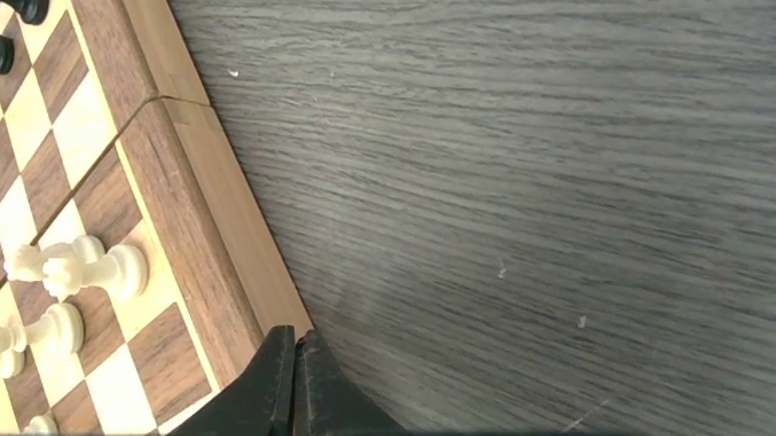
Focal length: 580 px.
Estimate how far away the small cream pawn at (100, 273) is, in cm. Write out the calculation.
Physical size ≈ 2.9 cm
Edges: (44, 273), (146, 273)
Apparent size = 146 - 44 = 102 px
Depth = focal length × physical size / apparent size = 580 × 2.9 / 102 = 16.5 cm
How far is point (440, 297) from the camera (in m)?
0.145
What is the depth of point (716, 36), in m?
0.108
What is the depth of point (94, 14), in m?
0.195
